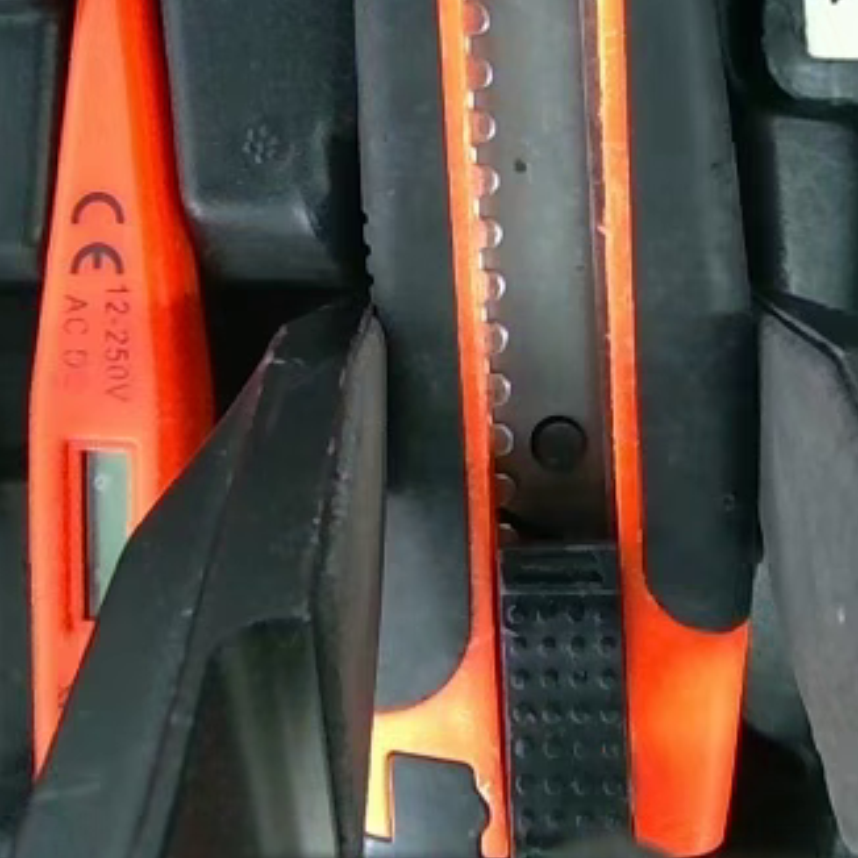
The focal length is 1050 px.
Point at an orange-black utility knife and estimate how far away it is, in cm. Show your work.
Pixel: (559, 267)
Edges: (373, 252), (741, 246)
Span in the image = sqrt((741 - 373)^2 + (252 - 246)^2) = 368 px
Physical span: about 3.6 cm
Depth = focal length * physical span / span in the image = 1050 * 3.6 / 368 = 10.3 cm
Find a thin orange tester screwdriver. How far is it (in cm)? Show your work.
Pixel: (119, 401)
Edges: (48, 251), (193, 251)
Span in the image = 193 - 48 = 145 px
Physical span: about 1.3 cm
Depth = focal length * physical span / span in the image = 1050 * 1.3 / 145 = 9.4 cm
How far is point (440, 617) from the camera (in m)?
0.102
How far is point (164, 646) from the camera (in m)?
0.061
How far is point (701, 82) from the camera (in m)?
0.101
